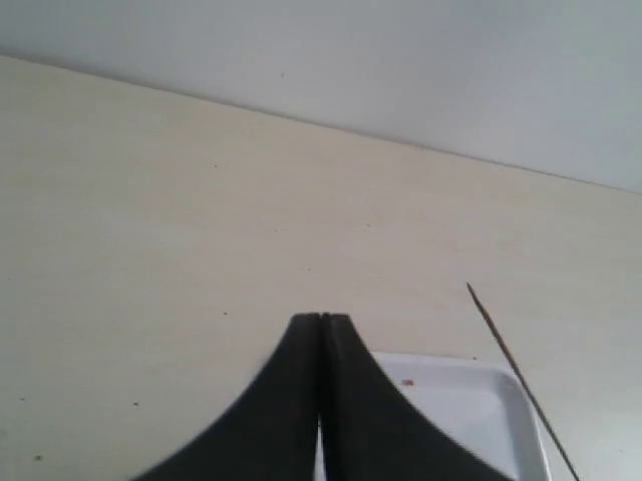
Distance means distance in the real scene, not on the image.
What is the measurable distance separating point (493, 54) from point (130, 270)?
1.002 ft

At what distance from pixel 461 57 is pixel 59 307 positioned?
32.7cm

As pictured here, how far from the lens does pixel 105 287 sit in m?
0.306

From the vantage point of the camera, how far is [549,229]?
0.496m

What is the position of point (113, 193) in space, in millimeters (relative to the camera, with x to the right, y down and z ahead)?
(-140, -16, 337)

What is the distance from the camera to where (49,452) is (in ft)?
0.844

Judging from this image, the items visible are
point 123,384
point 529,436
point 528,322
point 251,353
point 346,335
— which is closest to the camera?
point 346,335

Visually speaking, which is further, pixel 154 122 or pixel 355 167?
pixel 355 167

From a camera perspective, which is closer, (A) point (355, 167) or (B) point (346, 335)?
(B) point (346, 335)

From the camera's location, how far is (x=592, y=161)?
1.751 feet

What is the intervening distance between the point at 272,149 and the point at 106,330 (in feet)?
0.620

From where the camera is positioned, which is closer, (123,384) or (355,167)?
(123,384)

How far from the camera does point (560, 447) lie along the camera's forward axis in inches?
14.77

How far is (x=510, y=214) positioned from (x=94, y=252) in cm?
37.1

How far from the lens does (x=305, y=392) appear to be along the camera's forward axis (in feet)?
0.268

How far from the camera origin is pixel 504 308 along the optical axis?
42.3 cm

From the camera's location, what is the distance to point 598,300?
18.60 inches

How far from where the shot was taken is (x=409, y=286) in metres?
0.396

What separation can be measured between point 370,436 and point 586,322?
1.490ft

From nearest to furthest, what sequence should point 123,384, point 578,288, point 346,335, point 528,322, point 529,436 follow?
point 346,335
point 123,384
point 529,436
point 528,322
point 578,288

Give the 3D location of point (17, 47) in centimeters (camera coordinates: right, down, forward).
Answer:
(-21.2, -12.0, 34.9)

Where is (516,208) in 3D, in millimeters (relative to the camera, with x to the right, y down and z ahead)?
(195, -9, 492)

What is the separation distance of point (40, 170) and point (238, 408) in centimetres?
30.7
